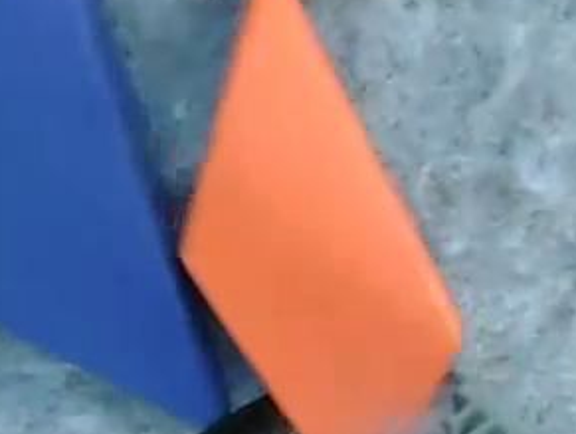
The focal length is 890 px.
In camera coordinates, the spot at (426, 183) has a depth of 110 millimeters.
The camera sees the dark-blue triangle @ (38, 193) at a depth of 107 millimeters.
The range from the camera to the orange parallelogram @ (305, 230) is 105 millimeters.
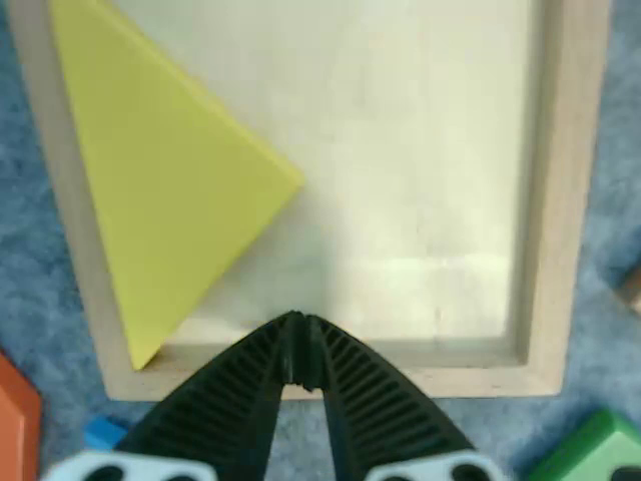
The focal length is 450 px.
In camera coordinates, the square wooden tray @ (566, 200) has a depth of 105 millimeters.
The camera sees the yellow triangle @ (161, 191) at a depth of 105 millimeters.
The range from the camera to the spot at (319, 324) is 111 millimeters.
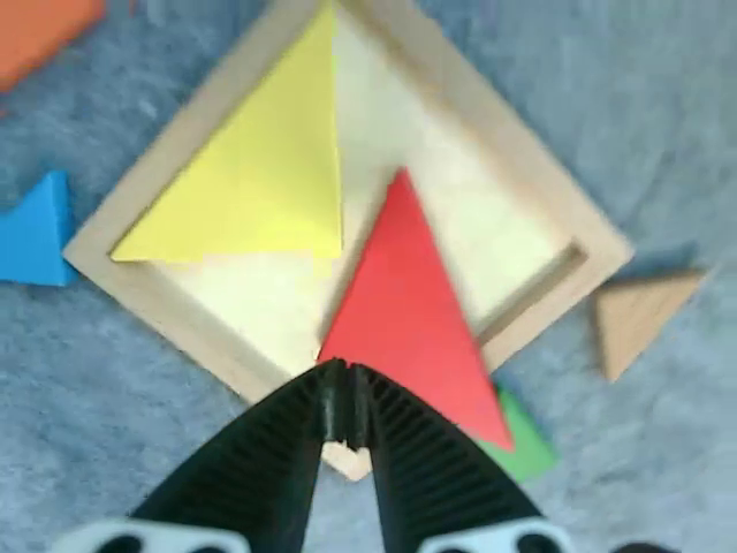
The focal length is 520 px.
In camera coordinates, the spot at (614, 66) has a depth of 145 millimeters.
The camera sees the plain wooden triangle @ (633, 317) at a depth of 162 millimeters.
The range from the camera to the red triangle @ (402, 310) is 161 millimeters.
